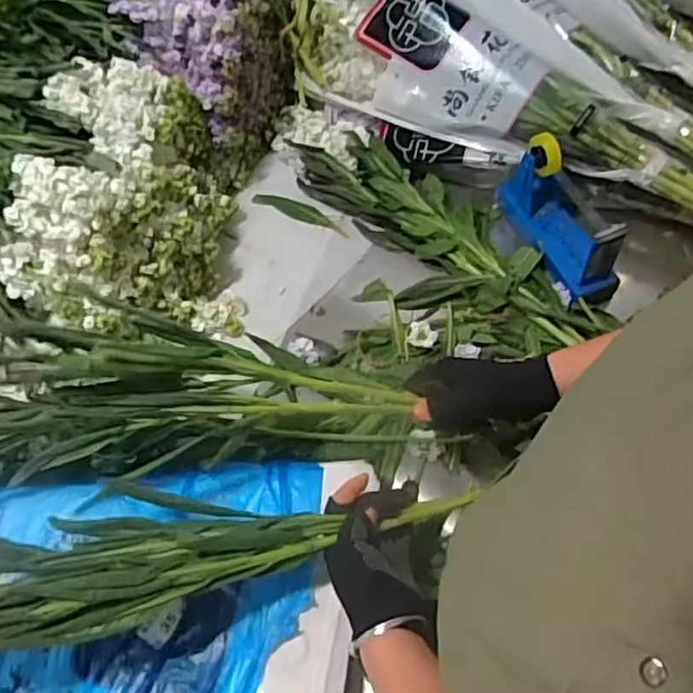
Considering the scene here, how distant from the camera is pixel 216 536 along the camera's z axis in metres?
0.55

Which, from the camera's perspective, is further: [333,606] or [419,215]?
[419,215]

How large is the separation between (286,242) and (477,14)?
15.29 inches

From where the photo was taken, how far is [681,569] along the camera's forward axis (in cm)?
23.2

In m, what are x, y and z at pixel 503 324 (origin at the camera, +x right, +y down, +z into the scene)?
(0.194, -0.027, 0.809)

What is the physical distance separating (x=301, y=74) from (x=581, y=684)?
3.108ft

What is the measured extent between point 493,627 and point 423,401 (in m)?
0.31

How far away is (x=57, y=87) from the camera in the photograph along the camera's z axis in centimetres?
80.9

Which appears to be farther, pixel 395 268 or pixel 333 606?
pixel 395 268

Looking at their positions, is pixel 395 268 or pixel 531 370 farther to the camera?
pixel 395 268

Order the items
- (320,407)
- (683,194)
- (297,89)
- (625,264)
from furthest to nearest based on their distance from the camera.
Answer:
(297,89)
(625,264)
(683,194)
(320,407)

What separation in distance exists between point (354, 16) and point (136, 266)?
1.551ft

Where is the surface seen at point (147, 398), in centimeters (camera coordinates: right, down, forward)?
(-17.7, 4.6, 58.8)

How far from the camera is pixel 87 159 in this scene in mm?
779

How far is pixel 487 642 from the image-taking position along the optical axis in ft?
1.07

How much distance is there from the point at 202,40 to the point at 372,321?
1.359 ft

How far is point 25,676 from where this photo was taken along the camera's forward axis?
603mm

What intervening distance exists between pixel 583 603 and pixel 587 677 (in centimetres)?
2.7

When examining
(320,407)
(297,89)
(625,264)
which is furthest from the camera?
(297,89)

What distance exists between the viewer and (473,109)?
0.86 metres

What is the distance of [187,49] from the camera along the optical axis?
0.85m

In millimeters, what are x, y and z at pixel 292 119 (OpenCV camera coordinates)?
(-82, -343, 996)

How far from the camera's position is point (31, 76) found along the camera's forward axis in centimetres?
83.2
